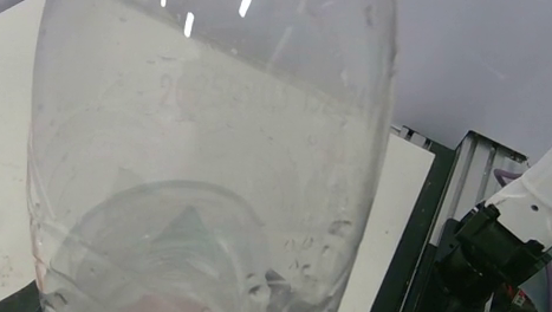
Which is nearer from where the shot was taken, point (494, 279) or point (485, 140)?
point (494, 279)

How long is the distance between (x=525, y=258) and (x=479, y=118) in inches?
13.89

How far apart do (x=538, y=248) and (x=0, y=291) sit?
1.727 ft

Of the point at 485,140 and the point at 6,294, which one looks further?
the point at 485,140

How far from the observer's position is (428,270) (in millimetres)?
643

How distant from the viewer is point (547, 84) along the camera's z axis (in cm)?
77.5

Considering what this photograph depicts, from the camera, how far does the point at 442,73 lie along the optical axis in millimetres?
822

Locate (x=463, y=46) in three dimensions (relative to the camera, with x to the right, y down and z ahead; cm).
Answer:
(25.7, -15.1, 78.9)

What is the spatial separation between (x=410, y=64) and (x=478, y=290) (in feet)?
1.209

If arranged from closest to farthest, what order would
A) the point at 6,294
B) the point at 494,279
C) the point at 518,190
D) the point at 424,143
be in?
1. the point at 6,294
2. the point at 518,190
3. the point at 494,279
4. the point at 424,143

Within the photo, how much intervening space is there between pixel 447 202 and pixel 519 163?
0.175 m

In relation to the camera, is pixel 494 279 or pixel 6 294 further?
pixel 494 279

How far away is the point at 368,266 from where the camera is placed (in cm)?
62.9

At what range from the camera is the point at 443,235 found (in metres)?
0.686

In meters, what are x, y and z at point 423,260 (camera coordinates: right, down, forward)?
(0.177, 0.129, 0.655)

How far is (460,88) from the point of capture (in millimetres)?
824

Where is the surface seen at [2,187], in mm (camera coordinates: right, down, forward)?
(-321, 35, 558)

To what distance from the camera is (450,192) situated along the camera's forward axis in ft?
2.507

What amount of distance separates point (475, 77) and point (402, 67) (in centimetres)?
10.2

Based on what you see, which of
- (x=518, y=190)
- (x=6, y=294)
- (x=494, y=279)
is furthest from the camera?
(x=494, y=279)

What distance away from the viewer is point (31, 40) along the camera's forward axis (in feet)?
2.482

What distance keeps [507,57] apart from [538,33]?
45mm

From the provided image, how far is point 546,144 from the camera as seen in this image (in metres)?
0.822
